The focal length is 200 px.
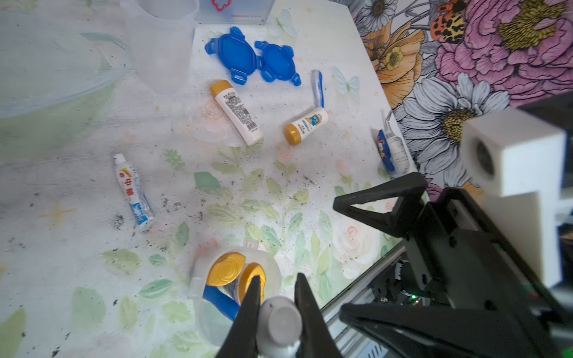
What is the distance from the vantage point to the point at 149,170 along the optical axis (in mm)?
292

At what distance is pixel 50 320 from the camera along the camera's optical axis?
0.697ft

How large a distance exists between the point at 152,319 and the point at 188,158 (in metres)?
0.206

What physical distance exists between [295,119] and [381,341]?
390mm

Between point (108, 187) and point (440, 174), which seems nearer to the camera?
point (108, 187)

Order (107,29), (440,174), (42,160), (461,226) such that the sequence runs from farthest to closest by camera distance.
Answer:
(440,174), (107,29), (42,160), (461,226)

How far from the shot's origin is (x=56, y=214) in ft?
0.773

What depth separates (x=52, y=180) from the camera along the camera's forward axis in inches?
9.52

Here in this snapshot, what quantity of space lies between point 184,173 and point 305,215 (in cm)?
22.9

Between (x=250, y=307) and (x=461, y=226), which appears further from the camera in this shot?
(x=461, y=226)

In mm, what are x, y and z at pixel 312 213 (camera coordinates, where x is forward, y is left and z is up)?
(405, -66, -76)

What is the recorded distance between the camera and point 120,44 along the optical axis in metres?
0.320

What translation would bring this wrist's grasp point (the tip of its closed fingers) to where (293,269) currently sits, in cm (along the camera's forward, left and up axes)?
(25.9, -2.4, -10.8)

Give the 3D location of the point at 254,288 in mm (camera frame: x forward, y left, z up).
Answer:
(78, 10, -42)

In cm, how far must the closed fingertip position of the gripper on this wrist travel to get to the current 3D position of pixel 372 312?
6.0

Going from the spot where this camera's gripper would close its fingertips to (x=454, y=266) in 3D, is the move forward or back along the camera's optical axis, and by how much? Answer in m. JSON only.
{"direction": "forward", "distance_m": 0.043}

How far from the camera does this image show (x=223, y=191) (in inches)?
13.09

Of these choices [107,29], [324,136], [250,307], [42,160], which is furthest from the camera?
[324,136]

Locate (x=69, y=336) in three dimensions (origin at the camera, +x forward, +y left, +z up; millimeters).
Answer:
(216, 226, -165)

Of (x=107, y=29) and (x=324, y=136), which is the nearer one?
(x=107, y=29)

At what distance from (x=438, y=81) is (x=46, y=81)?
0.848 meters

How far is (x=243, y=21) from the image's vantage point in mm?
445

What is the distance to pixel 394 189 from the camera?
17.3 cm

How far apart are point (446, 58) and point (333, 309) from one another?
677mm

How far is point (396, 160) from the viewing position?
0.530m

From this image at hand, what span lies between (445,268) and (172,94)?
40.4 cm

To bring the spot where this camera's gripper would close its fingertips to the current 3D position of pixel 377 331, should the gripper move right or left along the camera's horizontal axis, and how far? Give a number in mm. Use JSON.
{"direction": "right", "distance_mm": 57}
